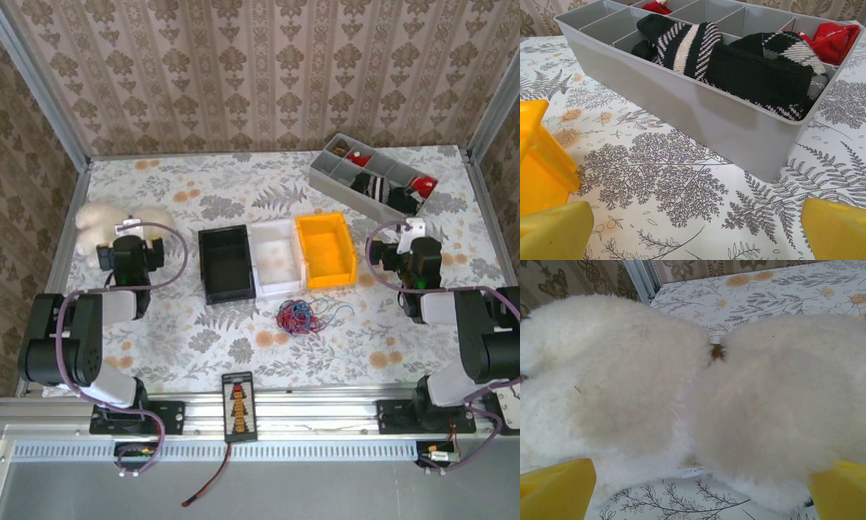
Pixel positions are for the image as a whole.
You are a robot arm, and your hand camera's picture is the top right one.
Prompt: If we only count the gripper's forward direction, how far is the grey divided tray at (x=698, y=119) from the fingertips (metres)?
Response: 0.103

